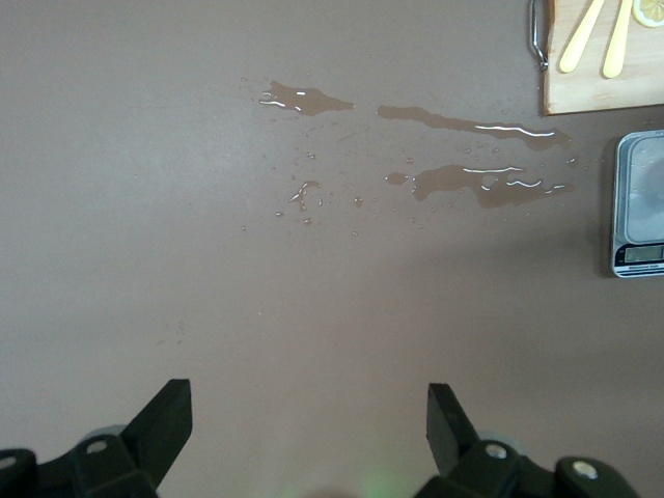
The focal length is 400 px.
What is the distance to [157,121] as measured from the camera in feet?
1.861

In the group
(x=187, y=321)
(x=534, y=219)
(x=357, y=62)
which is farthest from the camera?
(x=187, y=321)

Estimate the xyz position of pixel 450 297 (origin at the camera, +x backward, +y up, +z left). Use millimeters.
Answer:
(-612, -67, -176)

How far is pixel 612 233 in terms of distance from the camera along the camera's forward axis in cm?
56.4

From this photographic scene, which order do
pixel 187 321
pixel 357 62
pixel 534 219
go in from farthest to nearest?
1. pixel 187 321
2. pixel 534 219
3. pixel 357 62

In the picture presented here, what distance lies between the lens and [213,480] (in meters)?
0.692

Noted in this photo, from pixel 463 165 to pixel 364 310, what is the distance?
0.846 ft

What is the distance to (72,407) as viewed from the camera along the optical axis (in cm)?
66.7

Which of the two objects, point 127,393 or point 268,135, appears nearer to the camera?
point 268,135

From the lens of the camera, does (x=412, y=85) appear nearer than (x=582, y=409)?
Yes

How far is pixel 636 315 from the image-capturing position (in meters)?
0.611

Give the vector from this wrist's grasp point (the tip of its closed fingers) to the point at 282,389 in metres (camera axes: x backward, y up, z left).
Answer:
(-0.487, -0.159, 0.075)

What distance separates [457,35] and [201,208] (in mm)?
428

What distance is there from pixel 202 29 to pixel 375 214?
0.345 meters

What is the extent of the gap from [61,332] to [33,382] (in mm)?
106

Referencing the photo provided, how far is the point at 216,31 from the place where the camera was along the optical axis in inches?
21.27

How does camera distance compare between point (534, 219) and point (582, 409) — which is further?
point (582, 409)

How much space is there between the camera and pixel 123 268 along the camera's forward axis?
0.614 meters

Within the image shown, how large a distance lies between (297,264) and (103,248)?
297mm

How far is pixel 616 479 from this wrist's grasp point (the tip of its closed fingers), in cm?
10.4

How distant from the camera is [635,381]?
0.633 meters

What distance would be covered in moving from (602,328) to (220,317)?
59.2 cm

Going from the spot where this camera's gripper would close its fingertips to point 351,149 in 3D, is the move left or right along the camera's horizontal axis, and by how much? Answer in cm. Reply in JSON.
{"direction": "right", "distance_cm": 3.3}

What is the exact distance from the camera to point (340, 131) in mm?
565

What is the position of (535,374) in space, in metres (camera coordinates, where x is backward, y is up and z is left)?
(-0.634, -0.192, -0.319)

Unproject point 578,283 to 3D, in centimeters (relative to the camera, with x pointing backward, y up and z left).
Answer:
(-60.2, -4.6, -36.7)

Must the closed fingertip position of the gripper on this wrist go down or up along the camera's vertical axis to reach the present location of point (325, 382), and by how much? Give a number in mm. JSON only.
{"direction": "down", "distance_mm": 145}
